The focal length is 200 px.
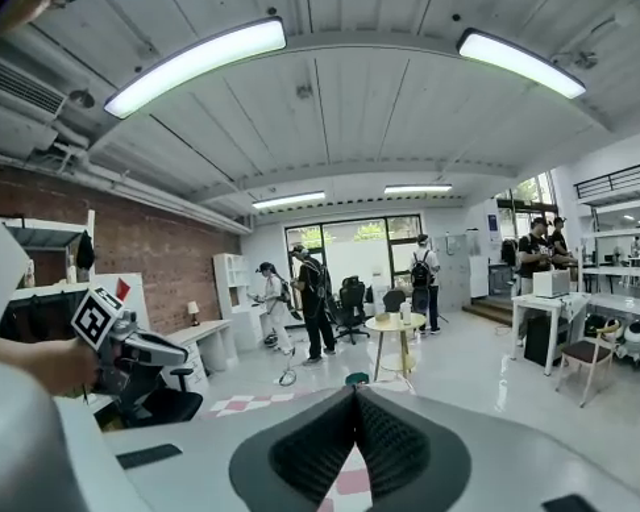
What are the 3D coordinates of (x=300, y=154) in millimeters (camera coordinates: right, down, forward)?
(-311, -1518, 2961)

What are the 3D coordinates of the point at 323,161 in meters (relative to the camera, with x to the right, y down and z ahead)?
(0.023, -1.530, 3.188)

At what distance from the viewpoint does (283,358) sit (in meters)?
3.170

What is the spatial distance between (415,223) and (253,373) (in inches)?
208.36

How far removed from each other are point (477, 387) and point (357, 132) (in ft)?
10.971

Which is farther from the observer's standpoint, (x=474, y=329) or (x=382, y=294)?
(x=382, y=294)

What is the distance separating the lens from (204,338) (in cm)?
297.0

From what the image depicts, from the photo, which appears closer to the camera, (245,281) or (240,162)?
(240,162)

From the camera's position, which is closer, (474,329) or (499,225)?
(474,329)

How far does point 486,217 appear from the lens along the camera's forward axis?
4.839 meters

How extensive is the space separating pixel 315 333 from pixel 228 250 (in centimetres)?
326.9

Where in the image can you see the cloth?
(344, 482)

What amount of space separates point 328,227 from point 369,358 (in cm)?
377.1

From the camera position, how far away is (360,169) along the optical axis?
10.409 feet

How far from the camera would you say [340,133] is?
250.3 cm

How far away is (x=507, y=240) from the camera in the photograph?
181.78 inches

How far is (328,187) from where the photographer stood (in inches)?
169.92

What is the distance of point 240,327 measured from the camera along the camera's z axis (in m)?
3.922
